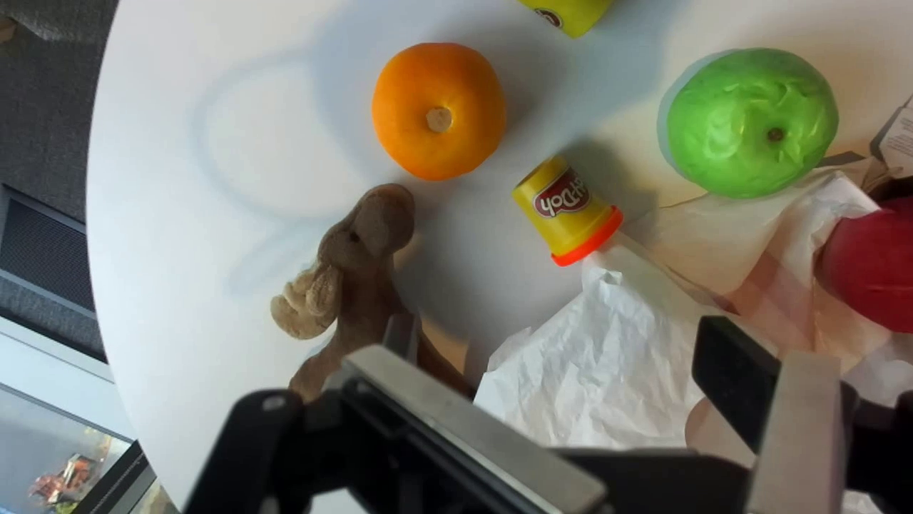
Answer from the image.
Q: If the green fruit at x=752, y=120 were nudged slightly to the left in the image, would the gap between it and the orange at x=439, y=108 in the photo shrink?
A: Yes.
Q: With the origin at the green fruit at x=752, y=120 and x increasing to the right in the image, is the orange at x=439, y=108's x coordinate positive or negative?
A: Negative.
